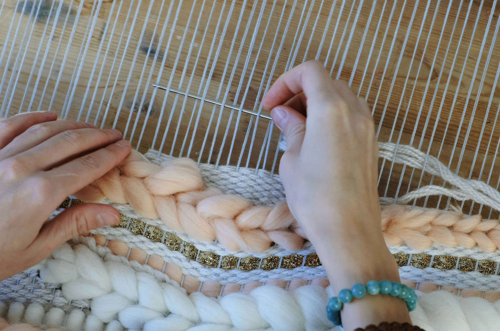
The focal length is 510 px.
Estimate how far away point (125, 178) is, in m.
0.477
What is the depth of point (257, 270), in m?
0.500
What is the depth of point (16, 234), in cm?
40.1
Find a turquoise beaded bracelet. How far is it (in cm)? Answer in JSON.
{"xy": [371, 290], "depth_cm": 36.7}
